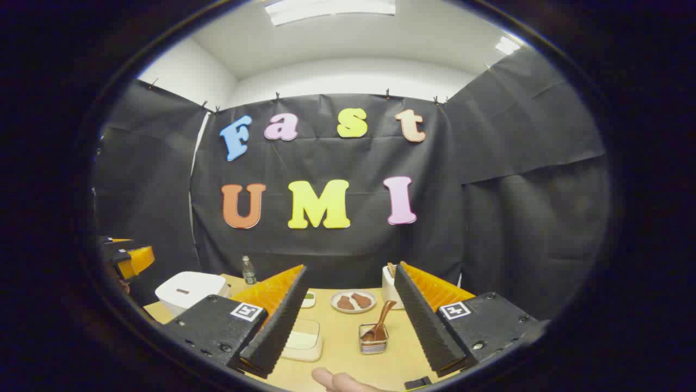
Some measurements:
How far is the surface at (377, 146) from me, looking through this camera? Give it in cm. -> 106.1 cm
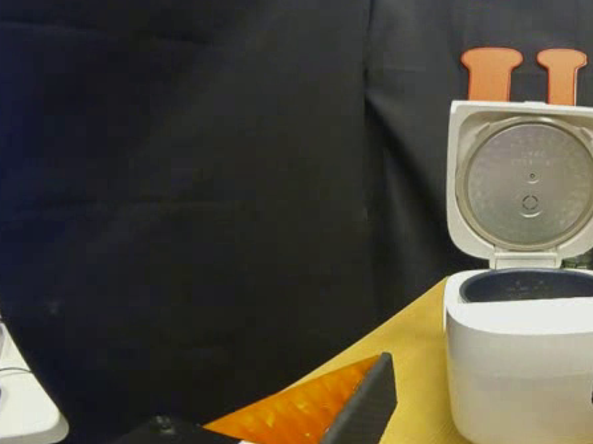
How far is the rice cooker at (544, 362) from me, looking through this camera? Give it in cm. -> 25.8 cm
